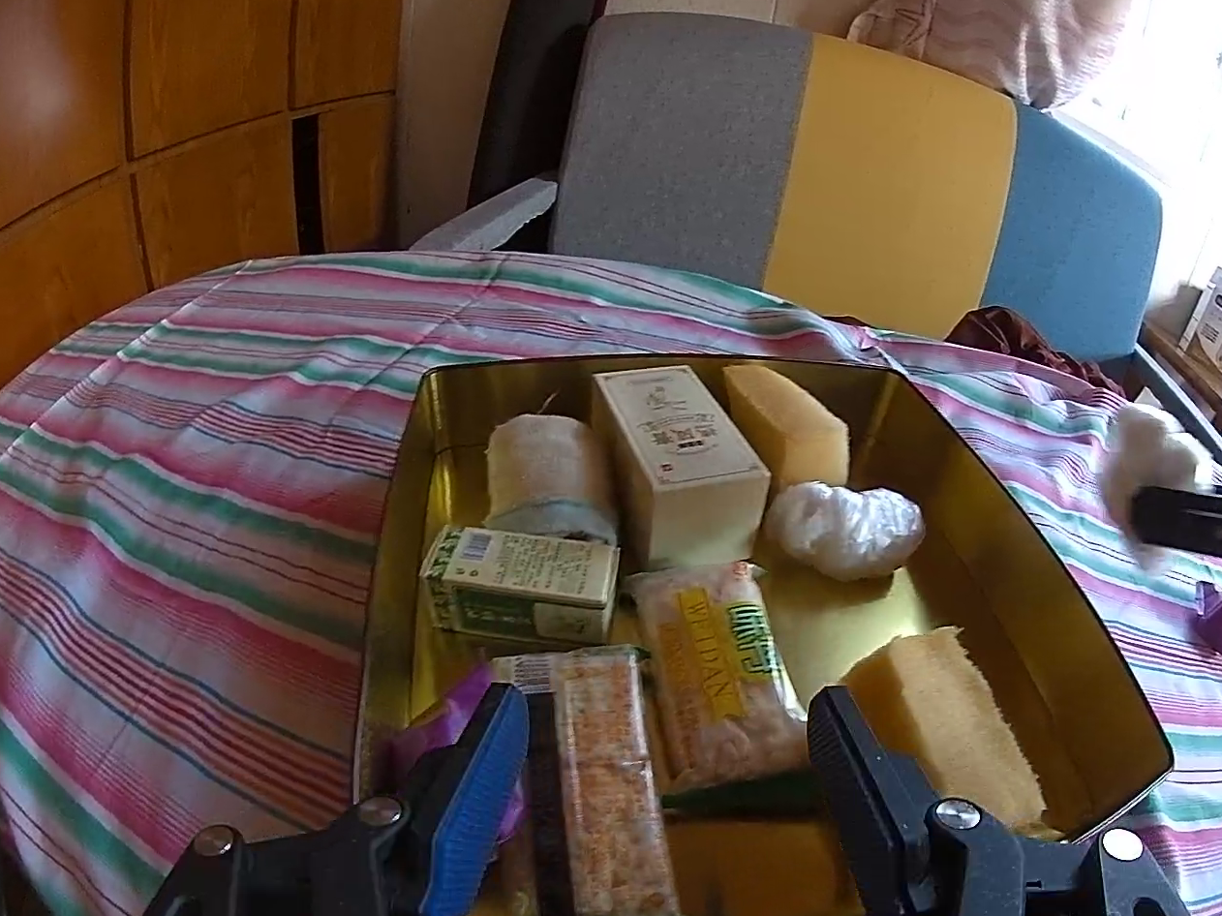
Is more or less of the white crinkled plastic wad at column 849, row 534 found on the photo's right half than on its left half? More.
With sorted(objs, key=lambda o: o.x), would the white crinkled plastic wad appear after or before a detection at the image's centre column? After.
